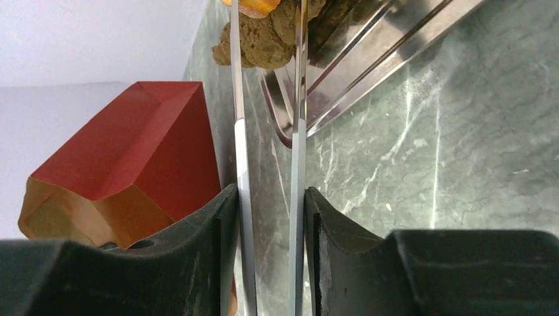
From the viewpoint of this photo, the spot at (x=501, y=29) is 13 cm away.
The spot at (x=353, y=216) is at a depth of 24 cm.
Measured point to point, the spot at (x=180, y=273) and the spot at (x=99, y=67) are 75 cm apart.
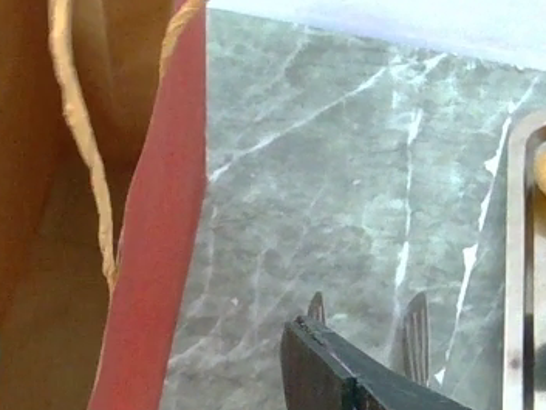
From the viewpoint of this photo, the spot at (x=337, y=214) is 47 cm away.
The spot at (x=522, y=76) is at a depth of 53 cm.
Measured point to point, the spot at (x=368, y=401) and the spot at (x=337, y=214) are 38 cm apart.
